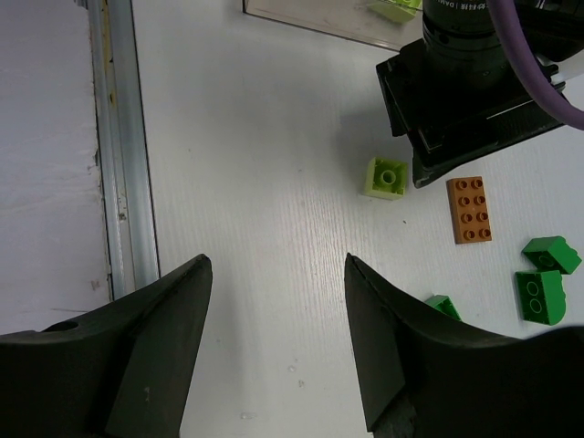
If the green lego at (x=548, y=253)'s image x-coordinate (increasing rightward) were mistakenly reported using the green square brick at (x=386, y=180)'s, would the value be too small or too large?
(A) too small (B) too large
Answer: (A) too small
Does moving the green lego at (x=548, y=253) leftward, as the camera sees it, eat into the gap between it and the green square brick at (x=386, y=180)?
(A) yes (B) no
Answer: (A) yes
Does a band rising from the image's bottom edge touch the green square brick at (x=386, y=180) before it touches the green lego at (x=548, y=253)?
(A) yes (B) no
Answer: (B) no
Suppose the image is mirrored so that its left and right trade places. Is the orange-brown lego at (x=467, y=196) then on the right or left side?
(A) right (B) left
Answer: (B) left
